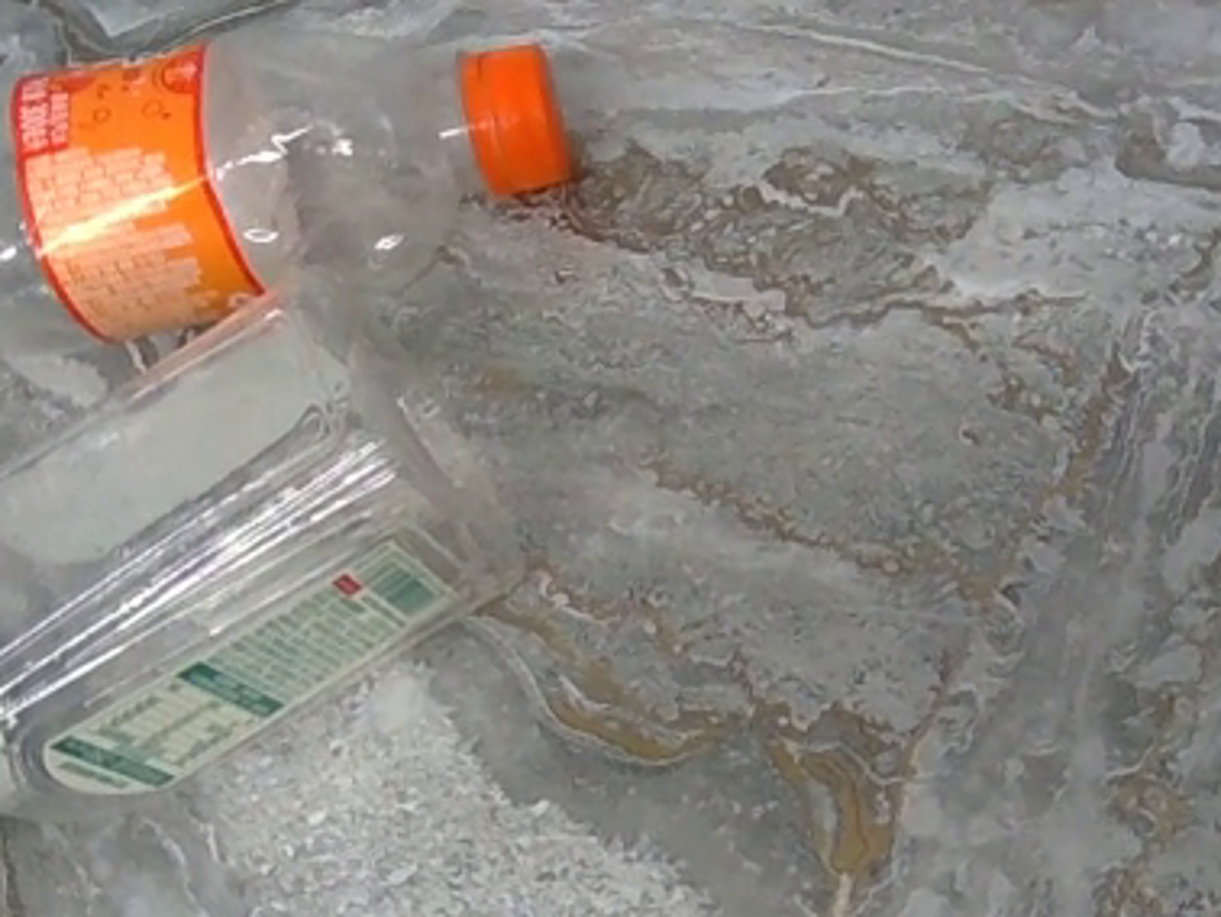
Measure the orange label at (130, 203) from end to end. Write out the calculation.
Real size ≈ 5.5 cm
Endpoints: (99, 69), (160, 330)
Size in the image = √((160 − 99)² + (330 − 69)²) = 268 px
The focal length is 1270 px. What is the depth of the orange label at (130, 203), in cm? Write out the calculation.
Depth = focal length × real size ÷ size in the image = 1270 × 5.5 ÷ 268 = 26.1 cm
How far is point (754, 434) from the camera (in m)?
0.255
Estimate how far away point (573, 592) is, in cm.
25.2
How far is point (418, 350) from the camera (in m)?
0.286
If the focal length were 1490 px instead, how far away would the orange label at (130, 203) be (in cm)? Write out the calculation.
Depth = focal length × real size ÷ size in the image = 1490 × 5.5 ÷ 268 = 30.6 cm
